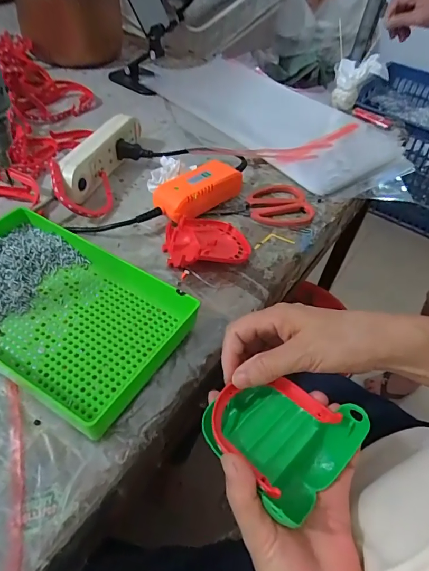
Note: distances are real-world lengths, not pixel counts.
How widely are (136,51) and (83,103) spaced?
0.437m

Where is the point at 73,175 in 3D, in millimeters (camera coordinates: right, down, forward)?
(-175, -136, 471)

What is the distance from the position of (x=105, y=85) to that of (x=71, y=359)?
656mm

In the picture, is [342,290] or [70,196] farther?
[342,290]

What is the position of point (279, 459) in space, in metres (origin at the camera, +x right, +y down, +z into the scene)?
(0.047, 0.125, 0.273)

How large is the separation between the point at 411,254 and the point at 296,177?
1.434 m

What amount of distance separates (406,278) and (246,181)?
5.143ft

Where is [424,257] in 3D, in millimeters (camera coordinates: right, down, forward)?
(974, -131, 1767)

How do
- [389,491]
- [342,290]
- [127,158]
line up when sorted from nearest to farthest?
[389,491] → [127,158] → [342,290]

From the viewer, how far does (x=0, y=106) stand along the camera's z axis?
24.5 centimetres

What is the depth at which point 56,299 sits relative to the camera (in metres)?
0.380

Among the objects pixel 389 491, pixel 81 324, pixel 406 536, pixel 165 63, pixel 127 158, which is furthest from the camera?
pixel 165 63

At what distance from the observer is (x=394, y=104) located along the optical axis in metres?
1.774

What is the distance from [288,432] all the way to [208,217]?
0.950 feet

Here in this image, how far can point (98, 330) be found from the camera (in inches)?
14.10

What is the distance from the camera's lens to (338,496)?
276 millimetres

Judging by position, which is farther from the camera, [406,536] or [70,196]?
[70,196]

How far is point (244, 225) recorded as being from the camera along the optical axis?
1.631 ft

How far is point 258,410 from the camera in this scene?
0.295 metres

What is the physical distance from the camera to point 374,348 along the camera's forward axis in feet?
0.886

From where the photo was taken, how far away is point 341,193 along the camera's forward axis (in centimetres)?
55.7

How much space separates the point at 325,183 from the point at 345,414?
1.263 feet

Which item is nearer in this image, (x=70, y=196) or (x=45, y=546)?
(x=45, y=546)
